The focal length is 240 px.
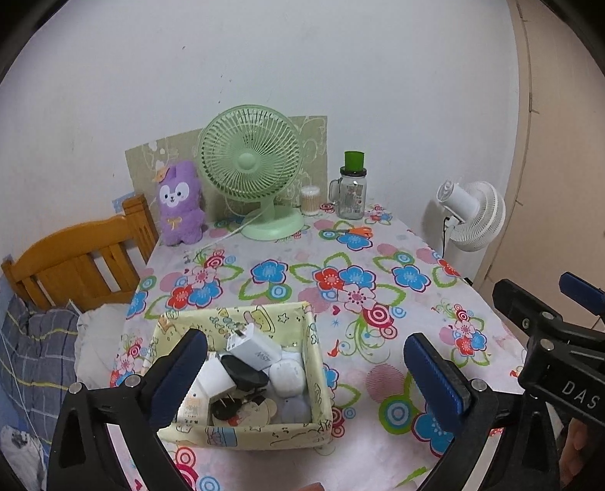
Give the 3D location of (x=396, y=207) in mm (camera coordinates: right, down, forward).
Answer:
(358, -149, 855)

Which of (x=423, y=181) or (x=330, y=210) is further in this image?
(x=423, y=181)

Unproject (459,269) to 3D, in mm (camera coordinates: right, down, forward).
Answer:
(971, 134, 1226)

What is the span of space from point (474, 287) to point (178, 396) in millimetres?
1691

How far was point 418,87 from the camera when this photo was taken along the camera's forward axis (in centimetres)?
61.1

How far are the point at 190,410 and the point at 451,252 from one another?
1.330 metres

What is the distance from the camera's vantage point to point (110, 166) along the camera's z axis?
1.666ft

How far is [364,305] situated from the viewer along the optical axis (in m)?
0.394

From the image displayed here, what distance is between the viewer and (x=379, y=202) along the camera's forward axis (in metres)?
0.825

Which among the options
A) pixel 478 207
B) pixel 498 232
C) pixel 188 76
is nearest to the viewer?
pixel 188 76

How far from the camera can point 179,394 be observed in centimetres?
7.2

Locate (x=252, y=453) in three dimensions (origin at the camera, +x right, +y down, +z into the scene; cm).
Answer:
(-6.1, 24.2, 19.4)

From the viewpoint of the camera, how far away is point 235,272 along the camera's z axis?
485 mm

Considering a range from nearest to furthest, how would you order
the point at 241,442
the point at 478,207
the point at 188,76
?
the point at 241,442 < the point at 188,76 < the point at 478,207

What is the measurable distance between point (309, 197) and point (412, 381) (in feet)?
1.749

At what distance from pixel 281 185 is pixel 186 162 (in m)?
0.295

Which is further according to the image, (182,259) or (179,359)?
(182,259)

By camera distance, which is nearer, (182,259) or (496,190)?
(182,259)

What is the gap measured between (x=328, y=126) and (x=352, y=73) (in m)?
0.194

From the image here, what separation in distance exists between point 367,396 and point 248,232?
18.75 inches

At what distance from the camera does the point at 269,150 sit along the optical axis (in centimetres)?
43.1

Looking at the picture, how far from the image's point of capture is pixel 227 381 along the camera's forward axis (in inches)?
9.39

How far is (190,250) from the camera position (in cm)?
56.7
